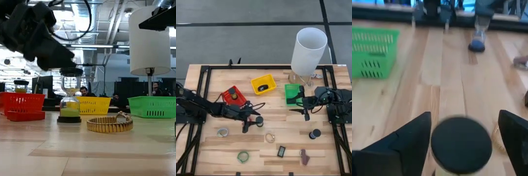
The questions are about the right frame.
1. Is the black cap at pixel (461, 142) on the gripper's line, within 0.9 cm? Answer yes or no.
No.
